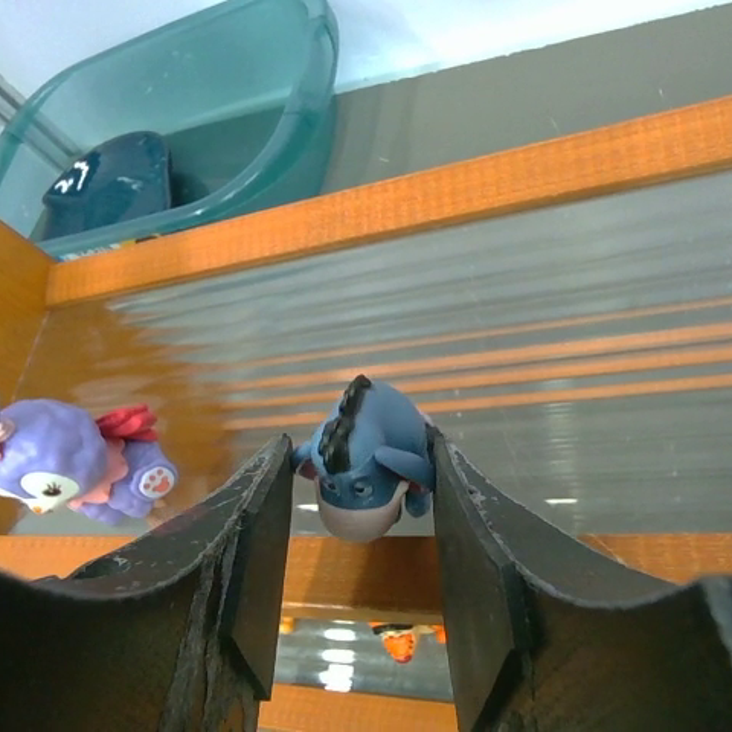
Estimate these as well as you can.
Estimate depth: the small dark-blue toy near x=366, y=458.
Answer: 13.6 cm
Measure how far the purple bunny is from the gripper's fingertips.
Answer: 8.6 cm
